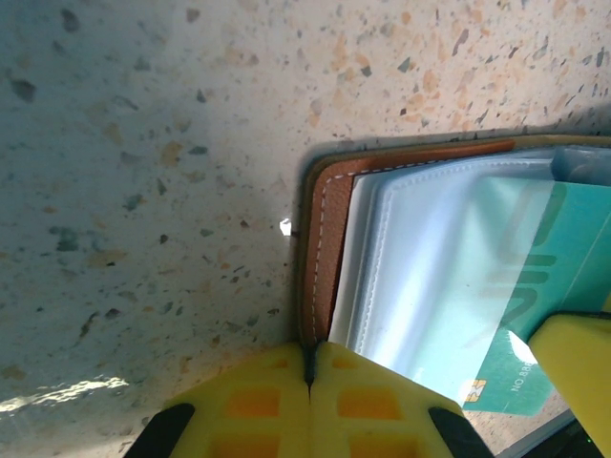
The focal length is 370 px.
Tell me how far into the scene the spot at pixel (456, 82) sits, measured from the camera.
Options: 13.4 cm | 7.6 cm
7.6 cm
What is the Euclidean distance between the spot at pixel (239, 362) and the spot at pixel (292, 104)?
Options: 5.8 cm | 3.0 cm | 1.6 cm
5.8 cm
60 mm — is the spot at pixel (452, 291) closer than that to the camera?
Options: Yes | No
No
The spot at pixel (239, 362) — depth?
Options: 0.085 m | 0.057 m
0.085 m
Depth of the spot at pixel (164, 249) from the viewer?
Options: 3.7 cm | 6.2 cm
6.2 cm
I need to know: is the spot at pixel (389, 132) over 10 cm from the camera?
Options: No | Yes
No
